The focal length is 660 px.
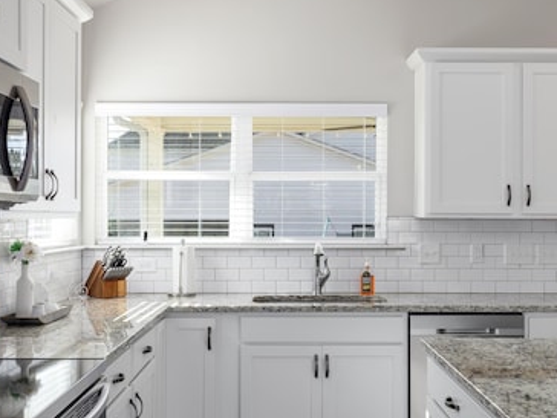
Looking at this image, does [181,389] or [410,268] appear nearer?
[181,389]

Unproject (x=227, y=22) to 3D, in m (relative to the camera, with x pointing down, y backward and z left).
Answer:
(-1.14, -4.09, 0.31)

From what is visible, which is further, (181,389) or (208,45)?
(208,45)

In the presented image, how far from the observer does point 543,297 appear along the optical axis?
12.4ft

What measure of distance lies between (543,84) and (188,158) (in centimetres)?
212

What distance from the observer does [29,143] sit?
2125 millimetres

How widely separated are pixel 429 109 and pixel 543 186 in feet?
2.56

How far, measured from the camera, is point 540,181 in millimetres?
3739

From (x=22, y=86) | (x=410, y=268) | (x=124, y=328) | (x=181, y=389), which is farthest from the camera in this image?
(x=410, y=268)

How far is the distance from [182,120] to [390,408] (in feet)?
6.87

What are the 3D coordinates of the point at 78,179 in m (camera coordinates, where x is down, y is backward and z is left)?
(-0.14, -3.28, 0.99)

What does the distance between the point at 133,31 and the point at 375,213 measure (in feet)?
6.09

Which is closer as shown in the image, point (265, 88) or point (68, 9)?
point (68, 9)

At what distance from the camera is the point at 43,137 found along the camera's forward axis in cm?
266

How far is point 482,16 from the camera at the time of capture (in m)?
4.11

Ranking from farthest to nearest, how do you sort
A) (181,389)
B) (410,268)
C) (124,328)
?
(410,268), (181,389), (124,328)

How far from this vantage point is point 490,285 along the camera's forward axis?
4.03 metres

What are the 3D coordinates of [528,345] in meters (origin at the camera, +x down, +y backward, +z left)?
(0.47, -2.26, -0.86)

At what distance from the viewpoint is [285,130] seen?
13.5ft

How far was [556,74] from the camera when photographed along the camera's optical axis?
3751 mm

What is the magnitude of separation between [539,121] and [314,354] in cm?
181

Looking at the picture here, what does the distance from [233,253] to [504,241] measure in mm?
1660

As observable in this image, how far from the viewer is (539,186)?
374cm
